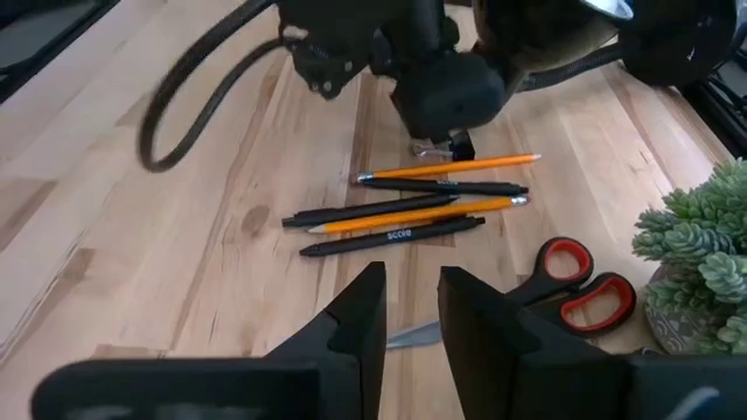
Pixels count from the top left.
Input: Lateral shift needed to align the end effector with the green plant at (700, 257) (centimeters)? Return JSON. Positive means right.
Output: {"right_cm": 14.4}
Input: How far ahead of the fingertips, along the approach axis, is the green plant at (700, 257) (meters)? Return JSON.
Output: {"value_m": 0.066}
